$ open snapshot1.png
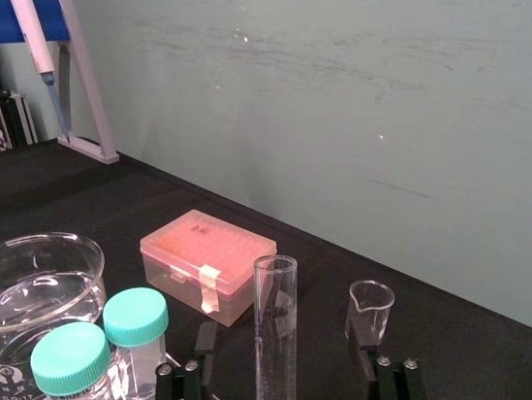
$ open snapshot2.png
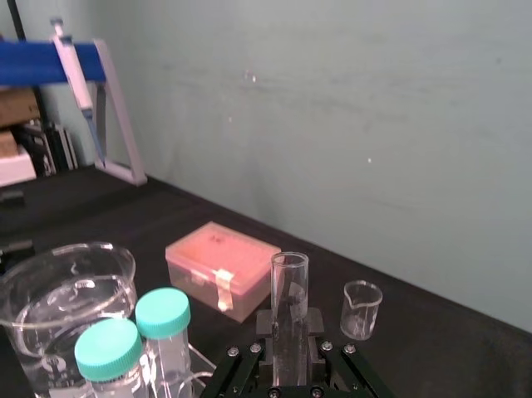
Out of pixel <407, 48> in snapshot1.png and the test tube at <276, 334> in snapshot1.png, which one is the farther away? It would be pixel <407, 48> in snapshot1.png.
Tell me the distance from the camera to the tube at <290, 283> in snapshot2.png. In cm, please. It's about 15.2 cm away.
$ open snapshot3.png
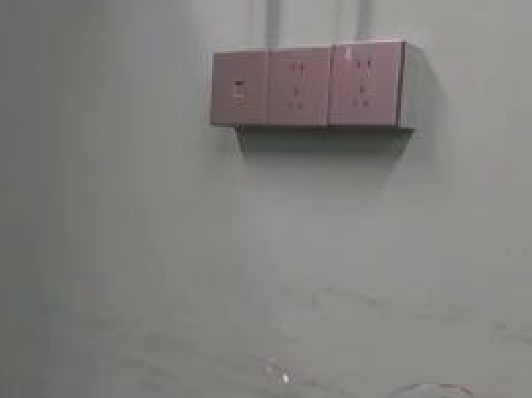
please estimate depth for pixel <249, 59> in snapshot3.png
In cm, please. I'd say 93.8 cm.
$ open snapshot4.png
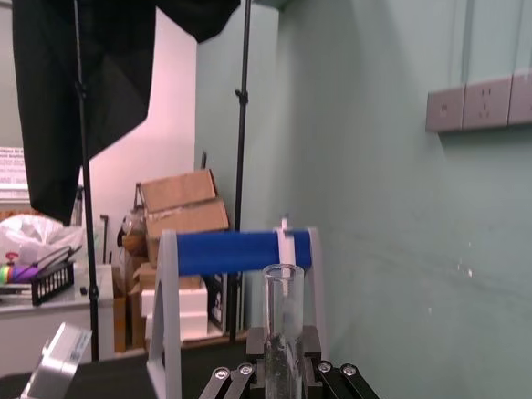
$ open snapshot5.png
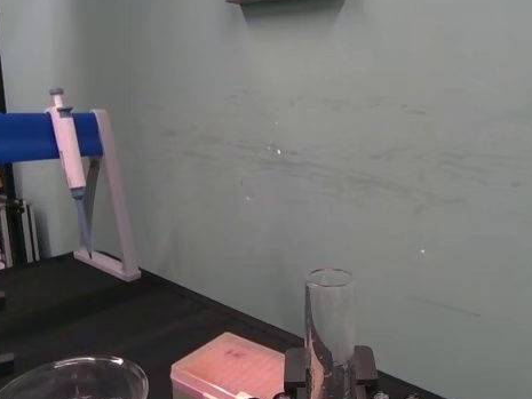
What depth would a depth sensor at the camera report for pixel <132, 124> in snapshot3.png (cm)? About 113.1 cm.
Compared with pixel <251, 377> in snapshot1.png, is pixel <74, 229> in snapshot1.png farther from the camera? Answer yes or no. yes
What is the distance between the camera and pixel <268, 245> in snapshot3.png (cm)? Close to 96.0 cm.
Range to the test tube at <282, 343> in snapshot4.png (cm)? About 14.9 cm from the camera.
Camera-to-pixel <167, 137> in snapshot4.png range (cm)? It's roughly 258.4 cm from the lens.
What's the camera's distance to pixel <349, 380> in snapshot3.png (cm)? Around 87.1 cm.
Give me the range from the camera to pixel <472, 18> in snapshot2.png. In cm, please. I'd estimate 51.5 cm.
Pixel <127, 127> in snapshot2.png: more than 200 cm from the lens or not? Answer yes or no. no
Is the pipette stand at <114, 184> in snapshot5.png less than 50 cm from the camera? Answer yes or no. no
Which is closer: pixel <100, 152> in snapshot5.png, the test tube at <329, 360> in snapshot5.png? The test tube at <329, 360> in snapshot5.png is closest.
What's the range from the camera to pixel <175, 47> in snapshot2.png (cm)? Pixel <175, 47> in snapshot2.png sits about 94.2 cm away.
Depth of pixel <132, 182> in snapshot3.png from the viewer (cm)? 112.7 cm.
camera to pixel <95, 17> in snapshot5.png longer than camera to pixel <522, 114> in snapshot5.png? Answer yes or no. yes
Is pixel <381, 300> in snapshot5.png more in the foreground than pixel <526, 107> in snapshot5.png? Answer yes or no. no
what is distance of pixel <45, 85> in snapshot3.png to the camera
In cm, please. Around 127.0 cm.
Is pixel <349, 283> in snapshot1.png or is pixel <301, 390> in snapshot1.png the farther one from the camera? It's pixel <349, 283> in snapshot1.png.
